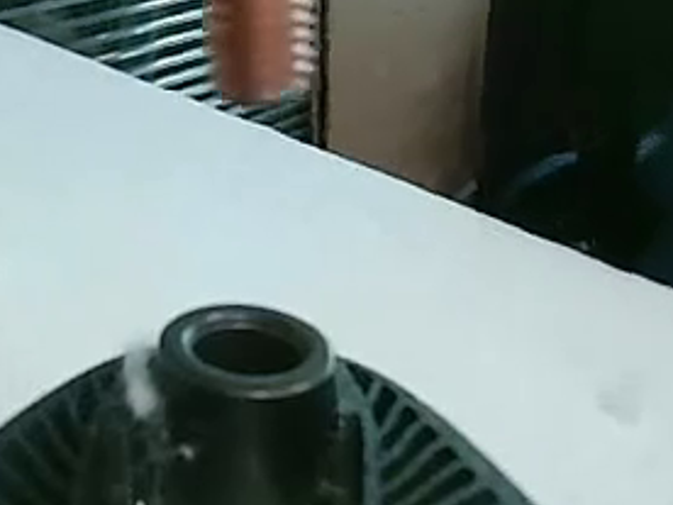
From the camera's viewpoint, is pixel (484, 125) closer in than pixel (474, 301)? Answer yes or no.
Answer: no
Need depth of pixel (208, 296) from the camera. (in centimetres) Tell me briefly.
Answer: Its depth is about 42.7 centimetres.
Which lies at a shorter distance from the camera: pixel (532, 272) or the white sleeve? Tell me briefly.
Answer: This photo doesn't show any white sleeve.
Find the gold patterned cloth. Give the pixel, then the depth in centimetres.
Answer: I'd need a view that shows the gold patterned cloth, and this one doesn't.
